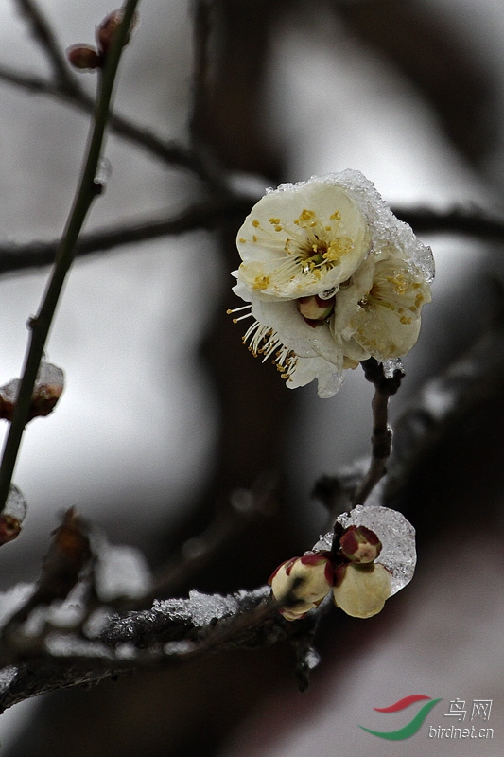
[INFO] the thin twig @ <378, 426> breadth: 3 mm.
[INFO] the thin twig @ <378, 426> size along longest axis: 21 mm.
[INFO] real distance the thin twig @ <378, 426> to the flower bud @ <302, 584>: 31 mm.
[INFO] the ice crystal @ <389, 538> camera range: 162 mm.
